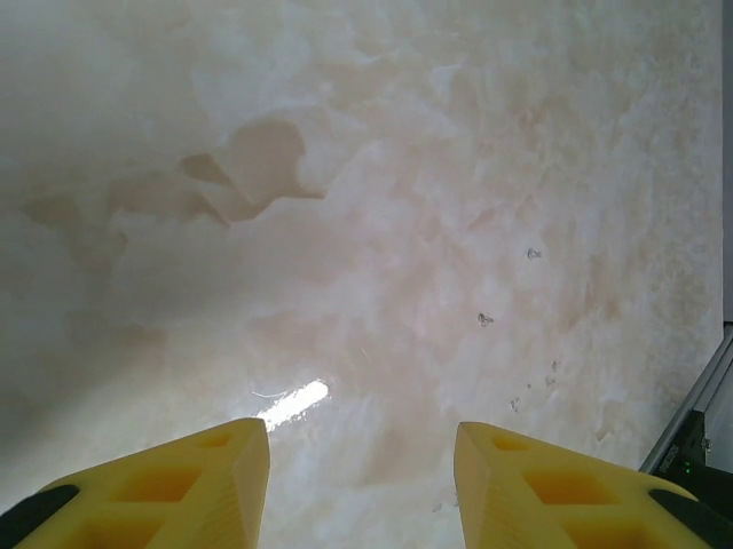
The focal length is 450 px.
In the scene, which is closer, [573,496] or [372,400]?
[573,496]

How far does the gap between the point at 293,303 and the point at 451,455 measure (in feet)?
0.36

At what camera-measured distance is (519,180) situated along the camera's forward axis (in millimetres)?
225

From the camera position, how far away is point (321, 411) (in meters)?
0.15

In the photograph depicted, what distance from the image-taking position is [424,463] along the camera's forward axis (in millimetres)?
185

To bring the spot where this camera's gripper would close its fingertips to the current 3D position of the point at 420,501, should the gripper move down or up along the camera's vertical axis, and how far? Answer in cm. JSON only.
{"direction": "down", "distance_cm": 5.8}

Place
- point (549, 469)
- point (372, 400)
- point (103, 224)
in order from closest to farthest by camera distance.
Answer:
1. point (549, 469)
2. point (103, 224)
3. point (372, 400)

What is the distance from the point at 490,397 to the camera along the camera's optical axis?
0.707 ft

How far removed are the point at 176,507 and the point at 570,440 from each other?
27.6 cm

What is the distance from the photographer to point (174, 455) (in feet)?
0.24

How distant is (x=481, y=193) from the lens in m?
0.20

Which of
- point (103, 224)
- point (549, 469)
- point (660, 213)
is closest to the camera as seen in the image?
point (549, 469)

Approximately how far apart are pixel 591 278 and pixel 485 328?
120mm

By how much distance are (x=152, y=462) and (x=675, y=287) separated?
1.524 feet

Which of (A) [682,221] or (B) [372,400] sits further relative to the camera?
(A) [682,221]

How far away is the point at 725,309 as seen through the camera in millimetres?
548

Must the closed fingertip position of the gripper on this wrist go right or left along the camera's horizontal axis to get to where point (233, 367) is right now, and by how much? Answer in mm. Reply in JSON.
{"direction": "left", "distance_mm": 37}

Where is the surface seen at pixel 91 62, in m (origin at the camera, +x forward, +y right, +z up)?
(0.102, -0.061, 0.050)

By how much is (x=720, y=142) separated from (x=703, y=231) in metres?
0.11

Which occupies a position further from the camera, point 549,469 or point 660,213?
point 660,213

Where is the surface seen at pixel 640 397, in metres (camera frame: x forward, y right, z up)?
(0.361, 0.228, -0.096)

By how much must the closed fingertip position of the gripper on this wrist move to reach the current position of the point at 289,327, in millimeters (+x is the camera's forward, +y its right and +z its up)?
(46, -22, 19)

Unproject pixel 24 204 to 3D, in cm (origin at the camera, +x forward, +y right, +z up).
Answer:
(9.5, -7.2, 1.6)

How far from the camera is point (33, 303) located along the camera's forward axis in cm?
9.7

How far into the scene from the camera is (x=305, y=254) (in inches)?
5.62

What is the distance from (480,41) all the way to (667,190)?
0.28m

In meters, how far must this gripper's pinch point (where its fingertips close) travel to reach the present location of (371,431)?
0.07
